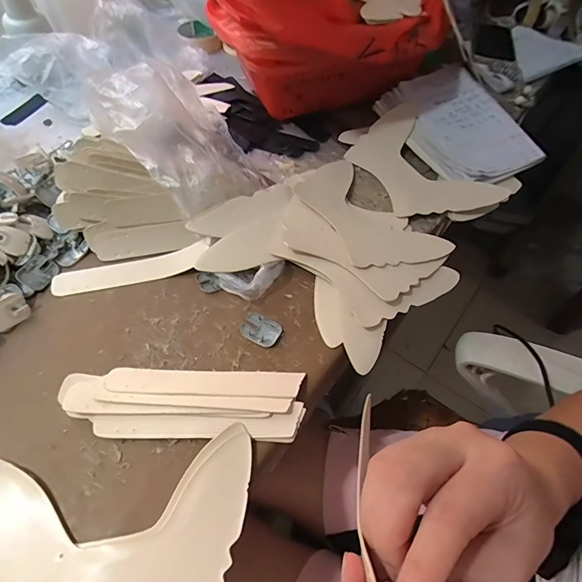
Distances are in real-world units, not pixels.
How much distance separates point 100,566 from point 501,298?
4.323 feet

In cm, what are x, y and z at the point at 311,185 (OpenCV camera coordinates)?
(2.6, -13.3, 50.5)

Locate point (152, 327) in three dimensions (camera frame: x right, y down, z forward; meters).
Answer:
(-0.147, 0.039, 0.423)

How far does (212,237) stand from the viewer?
462 millimetres

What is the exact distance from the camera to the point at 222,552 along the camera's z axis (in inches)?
12.19

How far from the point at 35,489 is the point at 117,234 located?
268 millimetres

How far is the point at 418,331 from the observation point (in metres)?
1.23

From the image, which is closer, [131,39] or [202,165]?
[202,165]

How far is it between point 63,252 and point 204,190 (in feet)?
0.61

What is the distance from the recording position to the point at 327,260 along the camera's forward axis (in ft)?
1.48

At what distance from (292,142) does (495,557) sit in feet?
1.81

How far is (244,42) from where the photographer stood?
502 mm

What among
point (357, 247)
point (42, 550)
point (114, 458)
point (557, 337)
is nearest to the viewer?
point (42, 550)

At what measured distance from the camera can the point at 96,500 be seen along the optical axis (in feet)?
1.10

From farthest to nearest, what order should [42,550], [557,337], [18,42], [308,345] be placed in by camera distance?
[557,337], [18,42], [308,345], [42,550]

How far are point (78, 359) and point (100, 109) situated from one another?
292mm

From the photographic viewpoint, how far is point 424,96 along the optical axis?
24.73 inches

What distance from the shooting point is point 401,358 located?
1.18 metres

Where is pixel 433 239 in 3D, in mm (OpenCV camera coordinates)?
(174, -63, 487)

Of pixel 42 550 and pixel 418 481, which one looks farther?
pixel 42 550

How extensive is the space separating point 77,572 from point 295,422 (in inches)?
7.75

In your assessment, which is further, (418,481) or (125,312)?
(125,312)

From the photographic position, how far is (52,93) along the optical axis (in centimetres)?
62.0
